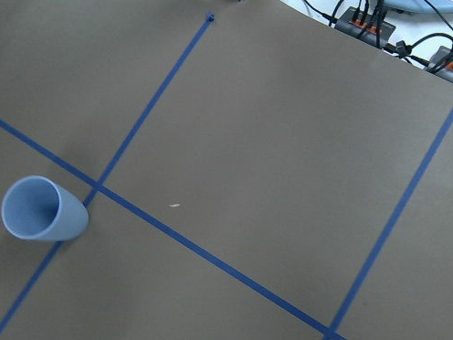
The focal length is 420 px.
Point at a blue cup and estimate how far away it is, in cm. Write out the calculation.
Pixel: (39, 210)
Edges: (44, 177), (44, 240)
Size in pixels = 240 - 177 = 63 px
Physical size ≈ 8.1 cm
Distance from the camera = focal length × physical size / size in pixels = 420 × 8.1 / 63 = 54.0 cm
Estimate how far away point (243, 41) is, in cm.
67.3
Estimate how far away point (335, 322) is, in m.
0.553
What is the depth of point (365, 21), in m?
0.741
